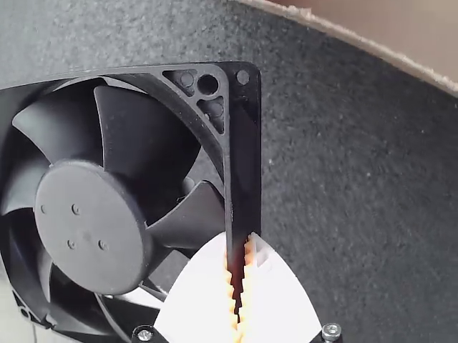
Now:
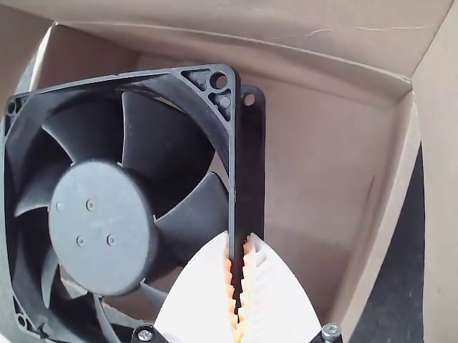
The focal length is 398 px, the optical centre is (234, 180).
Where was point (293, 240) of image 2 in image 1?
[432, 17]
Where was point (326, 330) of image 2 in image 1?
on the gripper
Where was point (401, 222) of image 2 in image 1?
out of view
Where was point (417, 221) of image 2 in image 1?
out of view
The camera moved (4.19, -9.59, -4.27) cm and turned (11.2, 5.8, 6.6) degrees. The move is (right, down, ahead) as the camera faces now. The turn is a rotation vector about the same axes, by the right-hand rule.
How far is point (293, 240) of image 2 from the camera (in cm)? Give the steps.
Same point in image 1: (432, 17)
Lens distortion: too large to triangulate
Estimated depth ≈ 22.8 cm
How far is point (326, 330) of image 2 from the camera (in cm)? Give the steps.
Same point in image 1: it moves with the camera, so can't triangulate
Estimated depth ≈ 9.4 cm
